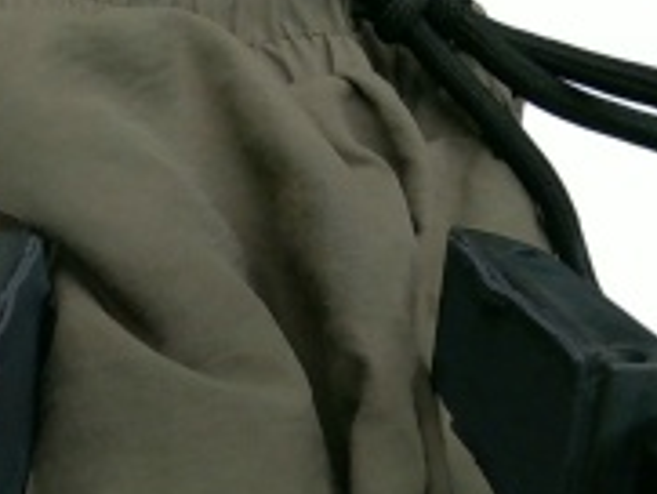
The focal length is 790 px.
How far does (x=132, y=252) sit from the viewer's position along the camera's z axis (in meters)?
0.091

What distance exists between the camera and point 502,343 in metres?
0.090

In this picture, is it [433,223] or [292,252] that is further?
[433,223]

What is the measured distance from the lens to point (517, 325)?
0.087 metres

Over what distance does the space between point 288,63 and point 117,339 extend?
61 mm

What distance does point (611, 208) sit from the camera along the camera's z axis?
282 millimetres

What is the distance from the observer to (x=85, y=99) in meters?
0.096

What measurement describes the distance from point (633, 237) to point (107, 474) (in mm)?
230

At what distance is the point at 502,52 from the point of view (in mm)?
143

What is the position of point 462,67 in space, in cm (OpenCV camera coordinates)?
(2.3, -3.2, 14.7)

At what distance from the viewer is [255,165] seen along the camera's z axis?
106 mm

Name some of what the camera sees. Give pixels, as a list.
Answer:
- braided black cord (586, 96)

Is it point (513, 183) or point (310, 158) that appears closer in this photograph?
point (310, 158)

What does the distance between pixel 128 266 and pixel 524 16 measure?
29.7 centimetres

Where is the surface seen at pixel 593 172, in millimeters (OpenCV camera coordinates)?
(89, -25, 292)

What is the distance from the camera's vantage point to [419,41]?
14.7 cm

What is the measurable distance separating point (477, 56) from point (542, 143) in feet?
0.510

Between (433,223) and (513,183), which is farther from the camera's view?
(513,183)
